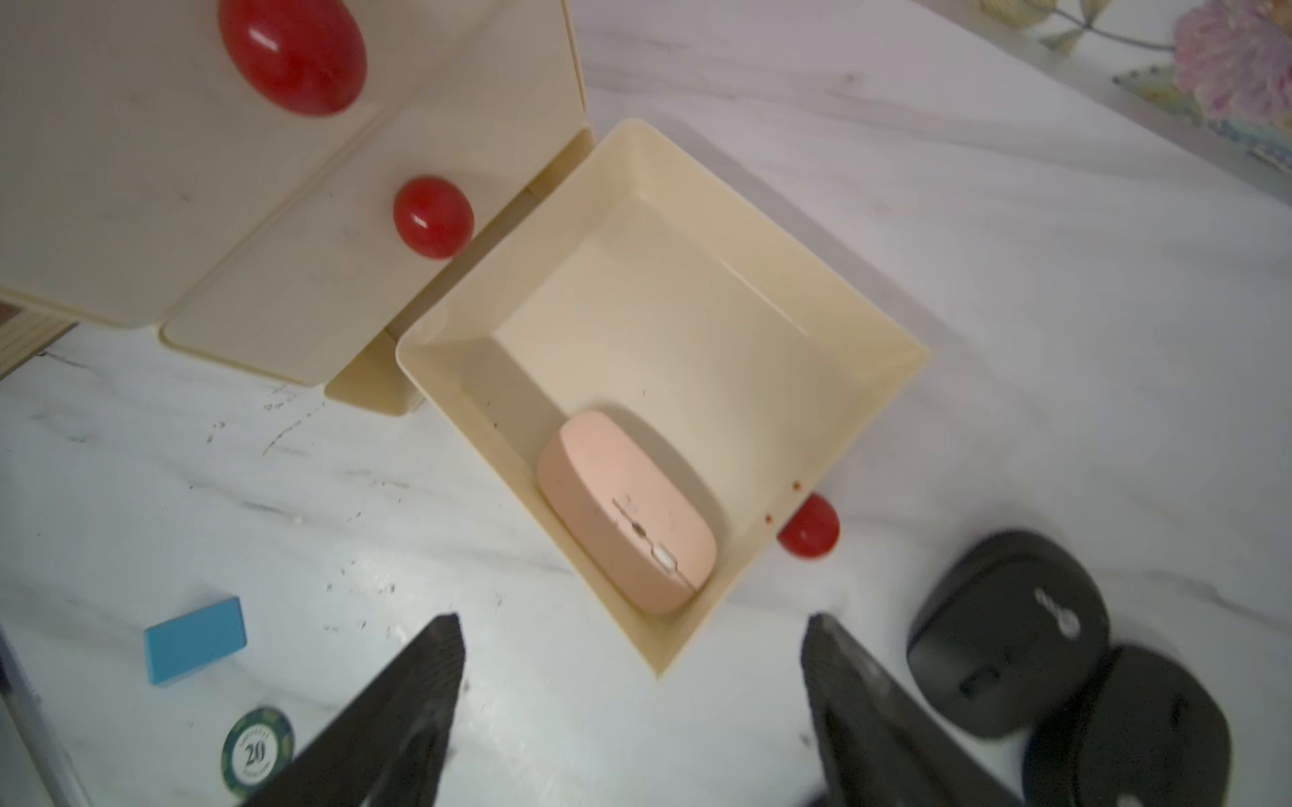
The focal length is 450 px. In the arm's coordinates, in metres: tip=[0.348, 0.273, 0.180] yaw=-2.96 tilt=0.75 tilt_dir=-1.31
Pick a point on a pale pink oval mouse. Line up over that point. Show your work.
Pale pink oval mouse: at (626, 510)
Going straight down, the gripper lands at: (654, 576)
Offset right in the picture ≈ -0.014 m
Offset up in the picture ≈ 0.031 m
Picture right, in the arm's axes = (cos(yaw), sin(yaw)) = (cos(-2.96), sin(-2.96)) = (-0.984, -0.181)
Picture up, in the arm's axes = (-sin(yaw), cos(yaw)) = (0.181, -0.984)
Move = offset right × picture right + offset up × picture up = -0.014 × (-0.984, -0.181) + 0.031 × (0.181, -0.984) = (0.019, -0.028) m
New position = tip + move = (0.348, 0.273) + (0.019, -0.028) = (0.367, 0.245) m
Length of the move = √(0.019² + (-0.028)²) = 0.034 m
Already lined up (within 0.02 m)? 0.034 ≥ 0.02, so no
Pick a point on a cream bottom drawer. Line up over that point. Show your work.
Cream bottom drawer: at (665, 300)
Going straight down, the gripper lands at: (654, 576)
Offset right in the picture ≈ 0.008 m
Offset up in the picture ≈ 0.154 m
Picture right, in the arm's axes = (cos(yaw), sin(yaw)) = (cos(-2.96), sin(-2.96)) = (-0.984, -0.181)
Picture up, in the arm's axes = (-sin(yaw), cos(yaw)) = (0.181, -0.984)
Move = offset right × picture right + offset up × picture up = 0.008 × (-0.984, -0.181) + 0.154 × (0.181, -0.984) = (0.020, -0.153) m
New position = tip + move = (0.348, 0.273) + (0.020, -0.153) = (0.368, 0.120) m
Length of the move = √(0.020² + (-0.153)²) = 0.154 m
Already lined up (within 0.02 m)? 0.154 ≥ 0.02, so no
